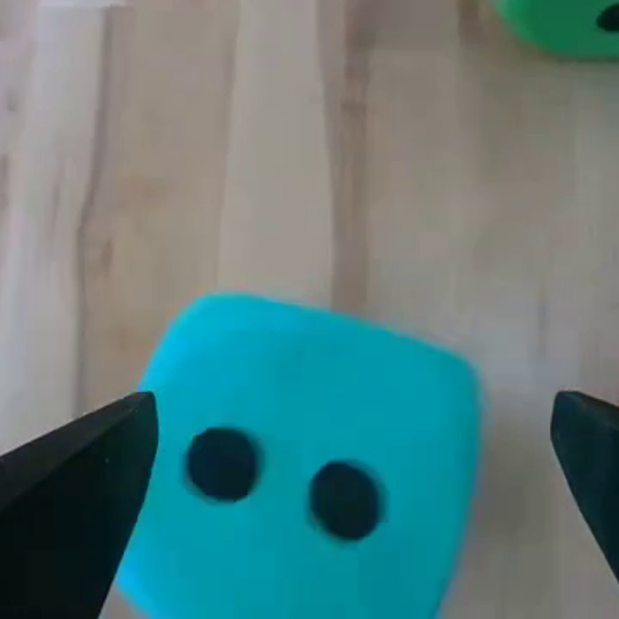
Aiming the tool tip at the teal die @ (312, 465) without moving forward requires 0.9 cm to the left and 1.7 cm down.
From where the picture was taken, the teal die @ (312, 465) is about 12.2 cm away.
